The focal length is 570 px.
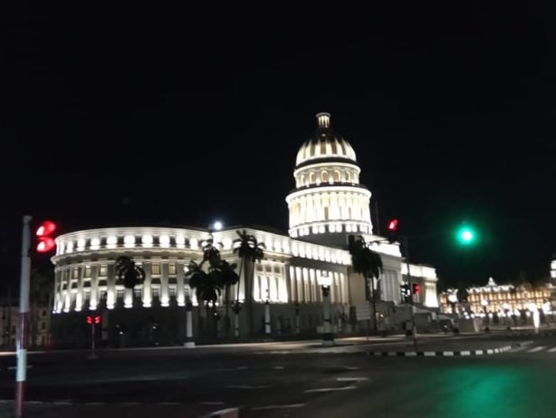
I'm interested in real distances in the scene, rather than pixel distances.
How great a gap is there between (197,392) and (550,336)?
42.3 meters

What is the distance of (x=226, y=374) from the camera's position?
22143 millimetres

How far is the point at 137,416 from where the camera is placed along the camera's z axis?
35.7 ft

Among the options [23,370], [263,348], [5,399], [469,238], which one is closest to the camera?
[23,370]

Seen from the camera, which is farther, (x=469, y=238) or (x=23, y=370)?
(x=469, y=238)

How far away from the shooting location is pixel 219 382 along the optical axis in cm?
1877

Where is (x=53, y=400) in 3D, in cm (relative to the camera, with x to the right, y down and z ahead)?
(-583, 498, 1478)

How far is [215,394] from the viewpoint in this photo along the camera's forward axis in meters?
15.1

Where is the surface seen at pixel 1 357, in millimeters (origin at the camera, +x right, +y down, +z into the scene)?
(-23294, 12554, 48079)

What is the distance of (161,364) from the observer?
3072 cm

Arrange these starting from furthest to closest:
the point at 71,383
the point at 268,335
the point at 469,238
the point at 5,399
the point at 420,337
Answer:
the point at 268,335
the point at 420,337
the point at 469,238
the point at 71,383
the point at 5,399

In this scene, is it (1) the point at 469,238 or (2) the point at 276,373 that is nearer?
(2) the point at 276,373

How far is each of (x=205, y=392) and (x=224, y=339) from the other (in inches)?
2347

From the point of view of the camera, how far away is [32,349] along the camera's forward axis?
7362 cm

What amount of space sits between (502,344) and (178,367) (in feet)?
76.4

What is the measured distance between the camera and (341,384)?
663 inches

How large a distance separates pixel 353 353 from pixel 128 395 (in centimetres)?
2065

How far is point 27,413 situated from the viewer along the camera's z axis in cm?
1150

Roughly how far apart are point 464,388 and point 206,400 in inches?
273

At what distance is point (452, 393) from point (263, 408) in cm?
517

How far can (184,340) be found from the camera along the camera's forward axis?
72982mm

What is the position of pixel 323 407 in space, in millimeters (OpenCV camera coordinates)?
(1024, 4445, 12518)

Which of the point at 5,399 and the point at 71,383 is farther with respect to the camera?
the point at 71,383
